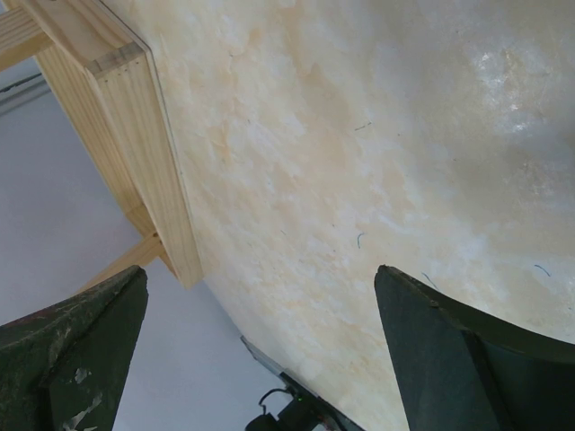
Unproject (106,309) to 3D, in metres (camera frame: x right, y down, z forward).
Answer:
(-0.051, 0.027, 0.107)

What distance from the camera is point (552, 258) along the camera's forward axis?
14.8 centimetres

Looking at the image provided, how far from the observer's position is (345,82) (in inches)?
6.84

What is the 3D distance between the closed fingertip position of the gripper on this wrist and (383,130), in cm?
8.3

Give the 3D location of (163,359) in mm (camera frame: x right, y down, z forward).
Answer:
(-292, 337, 894)

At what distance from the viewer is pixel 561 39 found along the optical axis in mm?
105

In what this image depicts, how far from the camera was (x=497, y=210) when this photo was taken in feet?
0.504

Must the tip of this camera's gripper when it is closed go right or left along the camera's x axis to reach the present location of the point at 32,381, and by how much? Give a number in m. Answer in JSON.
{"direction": "left", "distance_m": 0.041}

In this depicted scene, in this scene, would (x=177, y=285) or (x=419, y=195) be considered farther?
(x=177, y=285)

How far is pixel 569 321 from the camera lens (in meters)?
0.160

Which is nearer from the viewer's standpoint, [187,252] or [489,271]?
[489,271]

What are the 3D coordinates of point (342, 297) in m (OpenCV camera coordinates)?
(0.046, 0.069, 0.325)

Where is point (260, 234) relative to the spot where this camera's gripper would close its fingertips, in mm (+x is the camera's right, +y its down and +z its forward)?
(-19, -2, 243)

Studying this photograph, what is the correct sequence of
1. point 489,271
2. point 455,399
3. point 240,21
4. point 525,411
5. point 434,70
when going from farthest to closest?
point 240,21 → point 489,271 → point 434,70 → point 455,399 → point 525,411

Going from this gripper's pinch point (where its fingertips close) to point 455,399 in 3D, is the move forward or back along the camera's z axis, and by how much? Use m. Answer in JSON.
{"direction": "back", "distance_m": 0.059}

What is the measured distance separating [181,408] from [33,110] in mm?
738

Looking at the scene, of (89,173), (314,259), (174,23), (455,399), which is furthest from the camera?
(89,173)

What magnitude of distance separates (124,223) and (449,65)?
835 millimetres

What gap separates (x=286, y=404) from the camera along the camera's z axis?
0.767 metres

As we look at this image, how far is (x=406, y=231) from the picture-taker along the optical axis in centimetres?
20.5

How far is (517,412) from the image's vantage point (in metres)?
0.068

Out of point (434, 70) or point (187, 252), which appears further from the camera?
point (187, 252)

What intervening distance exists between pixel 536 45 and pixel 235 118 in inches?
7.81

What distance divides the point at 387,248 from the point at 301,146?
0.258 ft

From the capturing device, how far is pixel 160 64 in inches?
12.59

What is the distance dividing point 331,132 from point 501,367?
0.493ft

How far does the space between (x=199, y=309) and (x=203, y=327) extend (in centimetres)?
4.6
